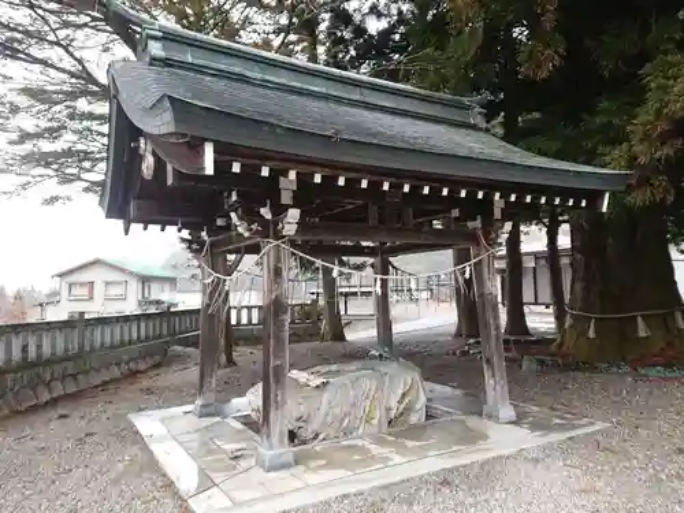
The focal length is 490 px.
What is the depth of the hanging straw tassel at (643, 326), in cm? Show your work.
Opposite edges: (639, 314), (640, 337)
Actual size: about 36.2 cm
Apparent size = sqrt((640 - 639)^2 + (337 - 314)^2) = 23 px
Depth = focal length * actual size / apparent size = 490 * 36.2 / 23 = 771.2 cm
